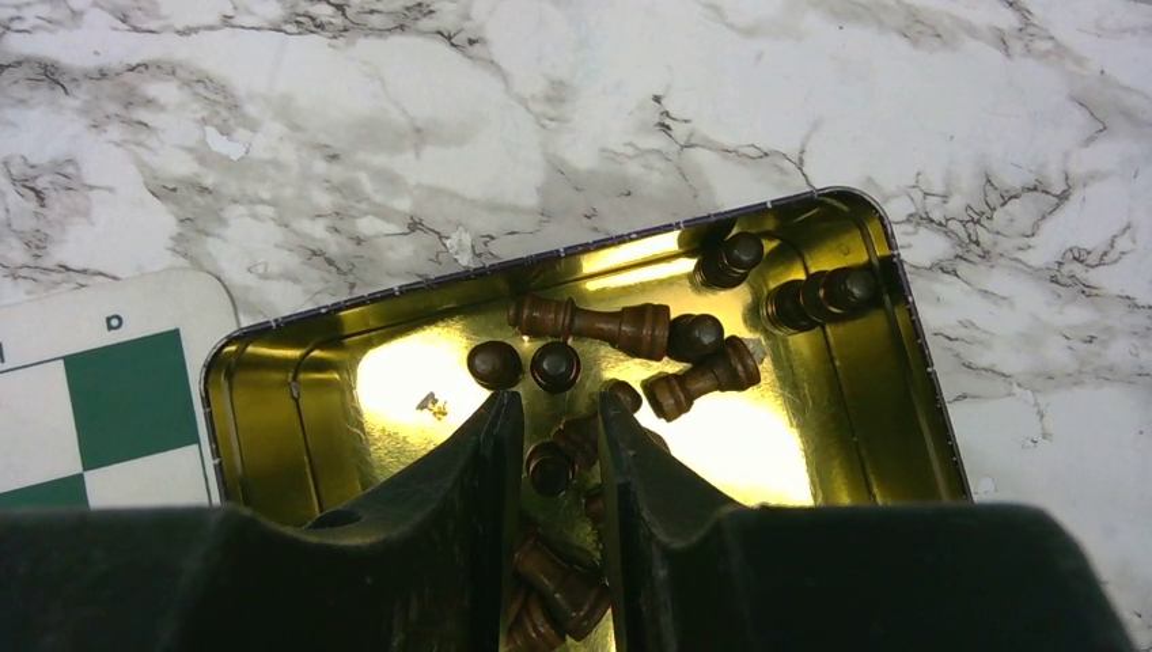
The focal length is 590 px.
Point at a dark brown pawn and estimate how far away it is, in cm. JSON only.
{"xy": [633, 326], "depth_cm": 17.5}
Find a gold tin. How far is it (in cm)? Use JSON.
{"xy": [341, 387], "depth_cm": 18.8}
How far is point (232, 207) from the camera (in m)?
0.19
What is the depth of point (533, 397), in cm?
18.8
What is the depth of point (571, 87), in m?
0.20
